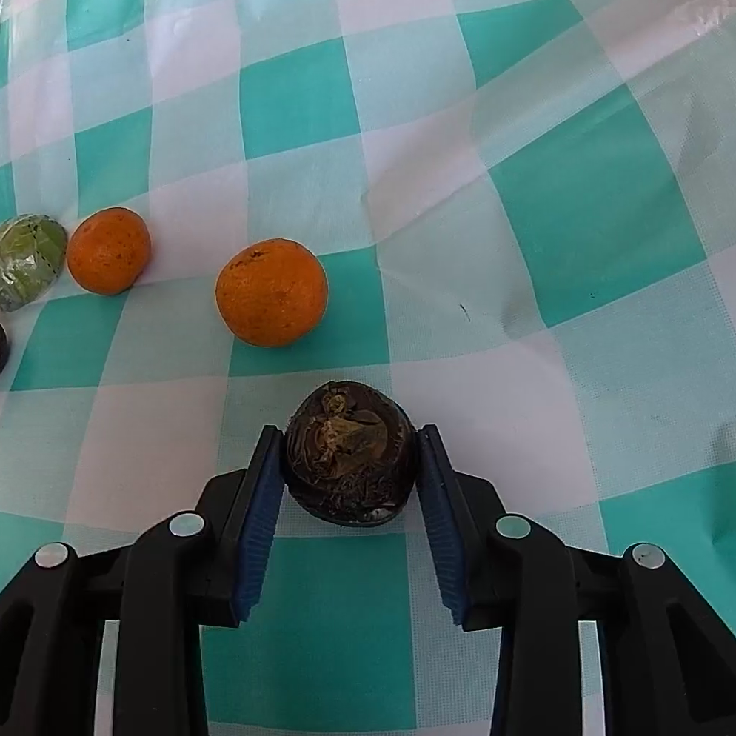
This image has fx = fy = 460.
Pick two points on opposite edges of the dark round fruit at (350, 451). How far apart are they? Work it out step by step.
Real size ~ 3.9 cm
Endpoints: (344, 526), (356, 382)
Apparent size = sqrt((356 - 344)**2 + (526 - 382)**2) = 144 px
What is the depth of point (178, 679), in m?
0.044
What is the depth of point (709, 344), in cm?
9.0
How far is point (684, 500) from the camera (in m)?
0.099
